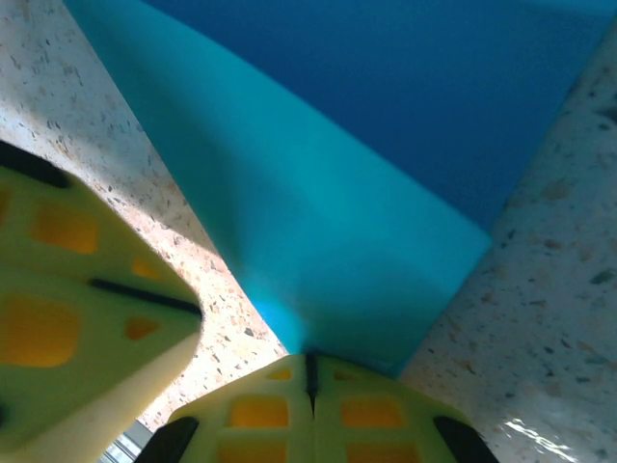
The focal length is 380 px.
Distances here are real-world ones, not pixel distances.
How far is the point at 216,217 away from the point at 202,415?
42 millimetres

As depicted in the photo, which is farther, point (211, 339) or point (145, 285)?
point (211, 339)

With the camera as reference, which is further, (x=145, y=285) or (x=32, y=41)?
(x=32, y=41)

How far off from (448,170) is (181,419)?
5.9cm

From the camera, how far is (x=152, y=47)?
0.076 meters

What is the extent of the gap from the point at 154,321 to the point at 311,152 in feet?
0.131

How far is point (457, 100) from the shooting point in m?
0.052

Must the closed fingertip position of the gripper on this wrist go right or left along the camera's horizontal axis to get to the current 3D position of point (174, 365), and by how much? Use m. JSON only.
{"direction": "left", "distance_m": 0.026}

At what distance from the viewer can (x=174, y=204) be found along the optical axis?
0.095 meters

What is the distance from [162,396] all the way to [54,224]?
0.352 ft

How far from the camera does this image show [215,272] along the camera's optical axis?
0.098 metres

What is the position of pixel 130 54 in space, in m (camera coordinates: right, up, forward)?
(-0.038, 0.039, 0.080)

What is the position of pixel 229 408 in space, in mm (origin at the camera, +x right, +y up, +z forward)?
(-14, -31, 67)

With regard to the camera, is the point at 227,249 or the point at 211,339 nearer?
the point at 227,249

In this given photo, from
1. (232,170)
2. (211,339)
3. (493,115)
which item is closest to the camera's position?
(493,115)

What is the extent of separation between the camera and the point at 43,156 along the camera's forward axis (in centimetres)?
12.0

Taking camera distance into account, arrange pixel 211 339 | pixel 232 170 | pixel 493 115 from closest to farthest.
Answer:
pixel 493 115, pixel 232 170, pixel 211 339

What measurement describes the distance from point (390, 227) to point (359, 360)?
34 millimetres

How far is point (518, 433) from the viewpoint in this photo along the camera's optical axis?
0.233 feet

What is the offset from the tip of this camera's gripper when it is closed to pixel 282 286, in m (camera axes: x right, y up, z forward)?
(-0.007, 0.023, -0.008)

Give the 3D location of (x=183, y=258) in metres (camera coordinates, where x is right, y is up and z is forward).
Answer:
(-0.035, -0.006, 0.103)

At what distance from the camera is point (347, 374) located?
7.9 cm

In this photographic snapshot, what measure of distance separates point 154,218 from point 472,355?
8.4 centimetres

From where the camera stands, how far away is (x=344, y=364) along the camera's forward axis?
8.4 cm

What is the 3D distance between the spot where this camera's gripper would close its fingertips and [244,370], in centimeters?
2.8

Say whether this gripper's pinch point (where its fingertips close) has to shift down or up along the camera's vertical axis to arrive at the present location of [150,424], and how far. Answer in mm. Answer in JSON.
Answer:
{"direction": "down", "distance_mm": 51}

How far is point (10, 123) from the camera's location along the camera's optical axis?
0.123m
